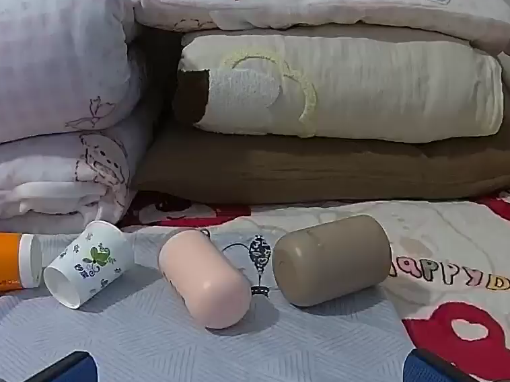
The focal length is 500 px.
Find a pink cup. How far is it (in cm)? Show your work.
Position in the image: (214, 290)
Endpoints: (182, 296), (228, 261)
Span in pixels = sqrt((228 - 182)^2 + (296 - 261)^2) = 58 px
Physical span: about 5.5 cm
Distance = focal length * physical span / span in pixels = 500 * 5.5 / 58 = 47.4 cm
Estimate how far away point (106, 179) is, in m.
0.62
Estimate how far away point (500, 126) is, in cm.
69.2
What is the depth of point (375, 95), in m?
0.67
